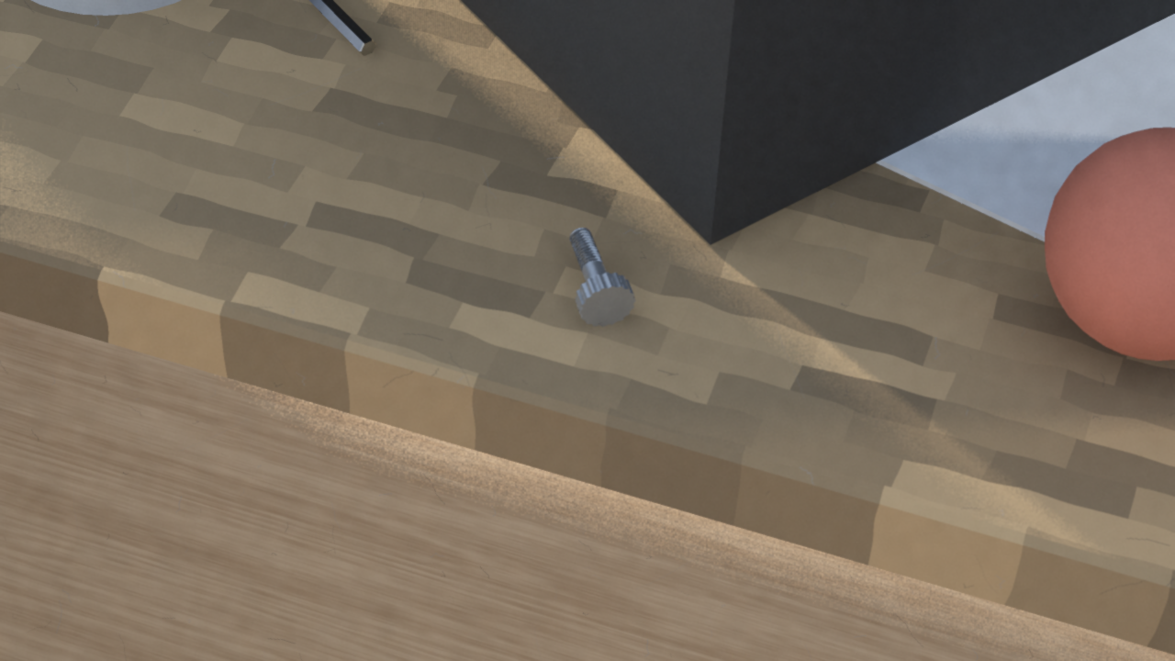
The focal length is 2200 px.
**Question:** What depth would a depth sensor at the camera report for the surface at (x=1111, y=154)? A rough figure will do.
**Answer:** Around 525 mm.

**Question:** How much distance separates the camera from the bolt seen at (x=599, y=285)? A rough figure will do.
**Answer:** Around 544 mm.

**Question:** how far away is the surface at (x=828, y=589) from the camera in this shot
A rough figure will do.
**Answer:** Around 1283 mm.

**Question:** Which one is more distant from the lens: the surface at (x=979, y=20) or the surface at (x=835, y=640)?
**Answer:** The surface at (x=835, y=640).

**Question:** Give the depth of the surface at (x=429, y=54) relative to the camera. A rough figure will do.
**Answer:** Around 622 mm.

